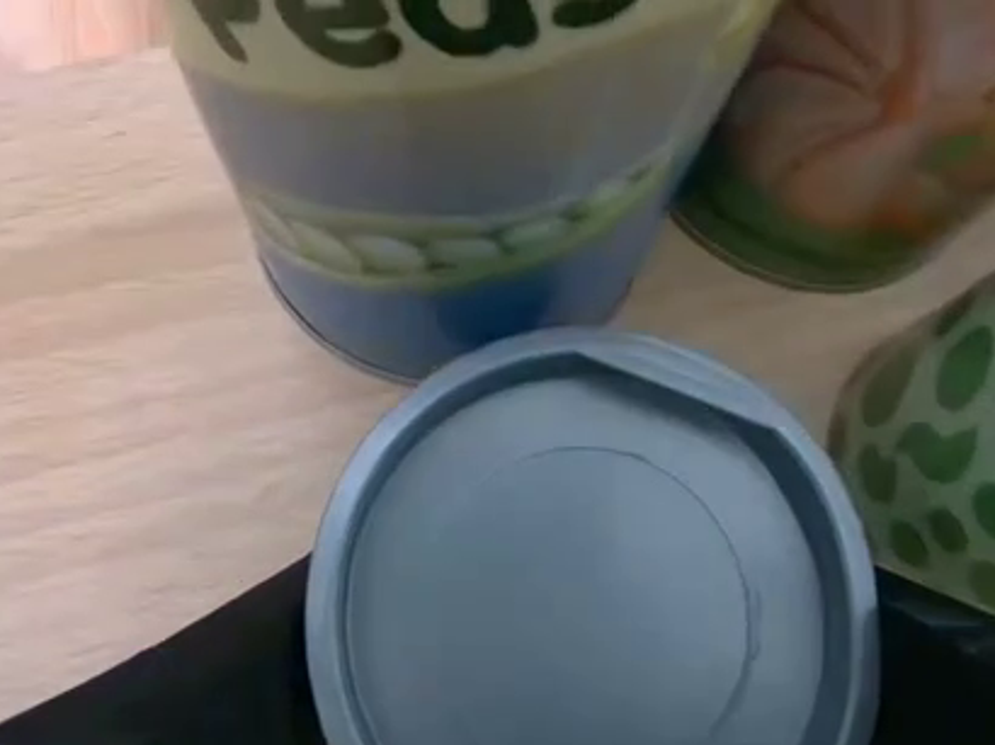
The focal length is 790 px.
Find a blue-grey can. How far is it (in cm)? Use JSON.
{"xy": [593, 637], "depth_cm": 9.2}
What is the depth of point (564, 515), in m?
0.093
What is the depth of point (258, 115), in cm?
6.9
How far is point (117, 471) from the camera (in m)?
0.122
